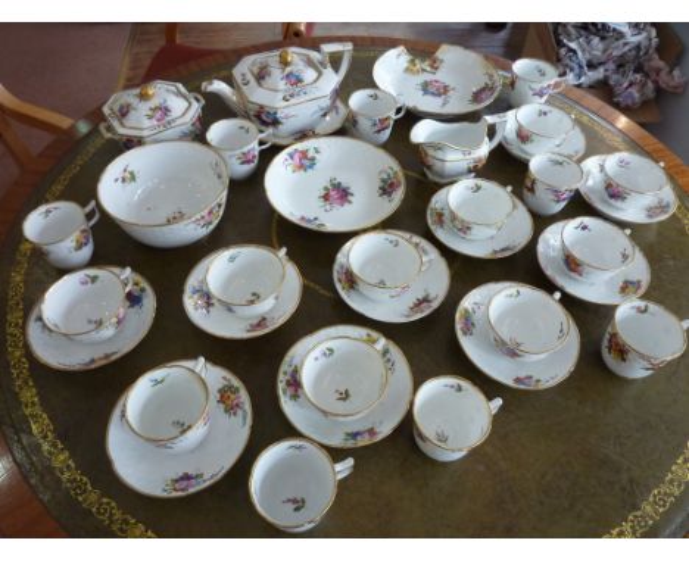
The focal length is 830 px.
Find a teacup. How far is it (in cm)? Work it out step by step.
Position in the image: (295, 484)
Edge pixels: (258, 511), (351, 458)
Size in the image = sqrt((351 - 258)^2 + (511 - 458)^2) = 107 px
Physical size ≈ 9.8 cm
Depth = focal length * physical size / size in the image = 830 * 9.8 / 107 = 76.0 cm
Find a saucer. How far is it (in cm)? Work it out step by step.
Position in the image: (192, 462)
Edge pixels: (119, 478), (251, 406)
Size in the image = sqrt((251 - 119)^2 + (478 - 406)^2) = 150 px
Physical size ≈ 13.9 cm
Depth = focal length * physical size / size in the image = 830 * 13.9 / 150 = 76.9 cm
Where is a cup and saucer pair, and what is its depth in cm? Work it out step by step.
Position in the image: (192, 439)
Edge pixels: (117, 475), (240, 381)
Size in the image = sqrt((240 - 117)^2 + (475 - 381)^2) = 155 px
Physical size ≈ 14.6 cm
Depth = focal length * physical size / size in the image = 830 * 14.6 / 155 = 78.2 cm
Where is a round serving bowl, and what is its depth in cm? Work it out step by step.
Position in the image: (165, 191)
Edge pixels: (97, 197), (227, 187)
Size in the image = sqrt((227 - 97)^2 + (197 - 187)^2) = 130 px
Physical size ≈ 15.0 cm
Depth = focal length * physical size / size in the image = 830 * 15.0 / 130 = 95.8 cm
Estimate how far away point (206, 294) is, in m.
0.869
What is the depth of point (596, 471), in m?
0.795
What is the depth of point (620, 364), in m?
0.840
